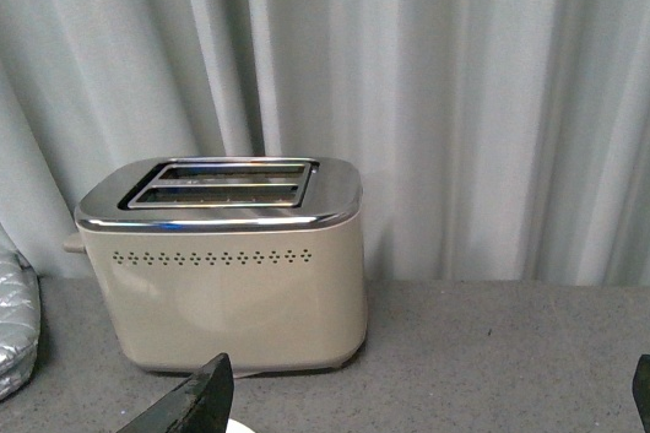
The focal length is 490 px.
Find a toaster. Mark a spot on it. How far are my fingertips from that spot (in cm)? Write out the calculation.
Where the fingertips would meet: pixel (421, 367), depth ≈ 10.0 cm
Toaster: pixel (220, 254), depth ≈ 40.8 cm
Forward = object depth - fingertip depth = 40.8 - 10.0 = 30.8 cm
Right of the fingertips ≈ -14.4 cm
Down from the fingertips ≈ -2.5 cm
Straight-line distance = √(forward² + right² + down²) = √(30.8² + (-14.4)² + (-2.5)²) = 34.1 cm
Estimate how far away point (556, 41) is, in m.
0.500
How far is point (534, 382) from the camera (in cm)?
48.4
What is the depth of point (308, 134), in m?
0.591
